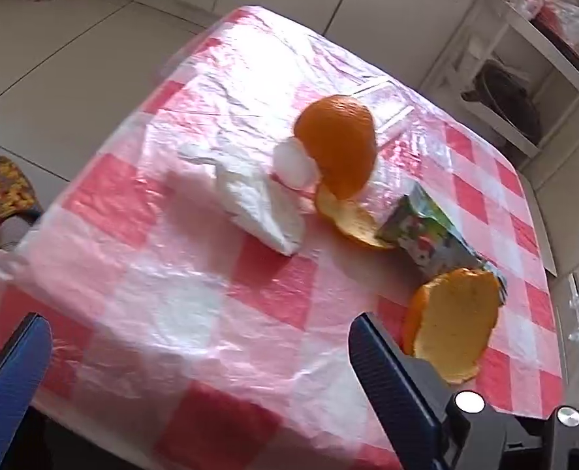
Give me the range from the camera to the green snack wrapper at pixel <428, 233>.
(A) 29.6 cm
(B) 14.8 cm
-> A
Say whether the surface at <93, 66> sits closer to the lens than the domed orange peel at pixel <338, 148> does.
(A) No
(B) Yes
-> A
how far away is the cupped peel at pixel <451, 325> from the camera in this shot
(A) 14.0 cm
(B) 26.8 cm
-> B
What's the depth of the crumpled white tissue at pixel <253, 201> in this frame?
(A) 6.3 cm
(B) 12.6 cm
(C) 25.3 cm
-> C
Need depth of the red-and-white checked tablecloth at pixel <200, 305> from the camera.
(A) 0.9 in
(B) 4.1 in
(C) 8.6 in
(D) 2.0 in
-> C
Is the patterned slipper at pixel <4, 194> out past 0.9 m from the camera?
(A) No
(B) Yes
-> A
